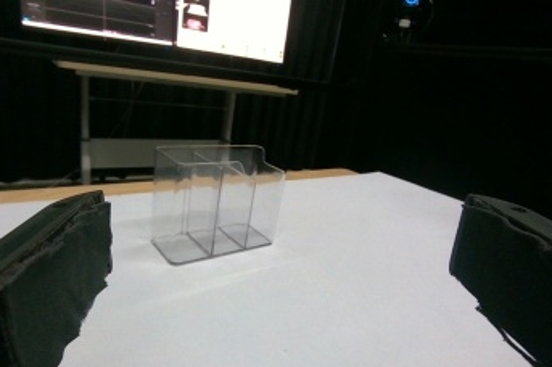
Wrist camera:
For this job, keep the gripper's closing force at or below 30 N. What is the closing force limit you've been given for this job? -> The closing force limit is 30 N.
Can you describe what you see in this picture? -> A clear, divided organizer stands on a white tabletop between two dark gripper fingers, with a table and a lit screen in the dark background.
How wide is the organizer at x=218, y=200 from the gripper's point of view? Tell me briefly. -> The organizer at x=218, y=200 is approximately 0.131 m in width.
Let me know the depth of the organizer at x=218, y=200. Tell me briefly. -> From the viewpoint of this photo, the organizer at x=218, y=200 is 0.322 m away.
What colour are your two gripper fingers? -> Black
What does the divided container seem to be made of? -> Clear plastic
